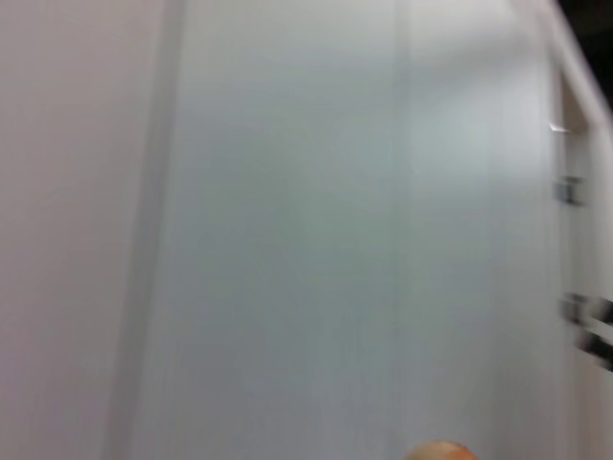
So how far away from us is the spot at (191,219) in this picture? 0.381 m
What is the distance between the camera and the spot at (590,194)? 1.145 m
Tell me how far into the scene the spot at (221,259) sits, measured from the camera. 0.399 m
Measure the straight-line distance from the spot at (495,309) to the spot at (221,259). 0.487 m
